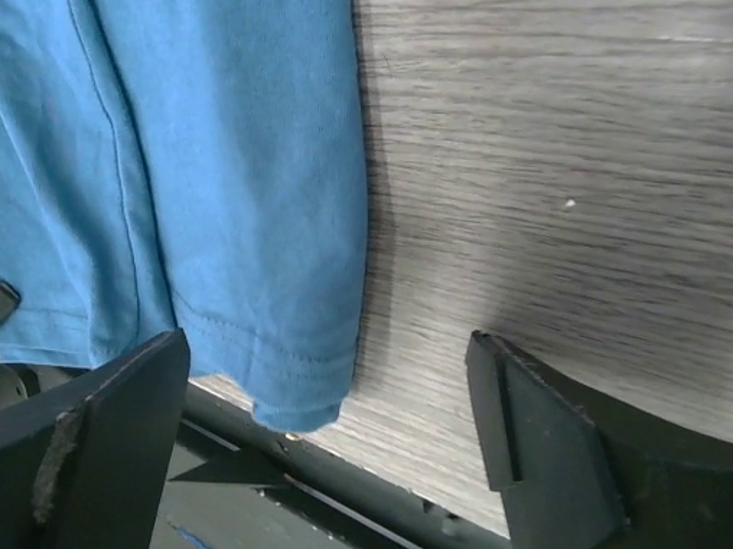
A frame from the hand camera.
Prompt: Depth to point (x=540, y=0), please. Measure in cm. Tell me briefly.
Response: Around 12.0 centimeters.

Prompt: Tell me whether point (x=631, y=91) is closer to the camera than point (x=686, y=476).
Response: No

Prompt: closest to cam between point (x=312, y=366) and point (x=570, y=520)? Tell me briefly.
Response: Point (x=570, y=520).

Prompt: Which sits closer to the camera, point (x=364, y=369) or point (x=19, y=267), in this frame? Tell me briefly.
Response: Pretty sure it's point (x=364, y=369).

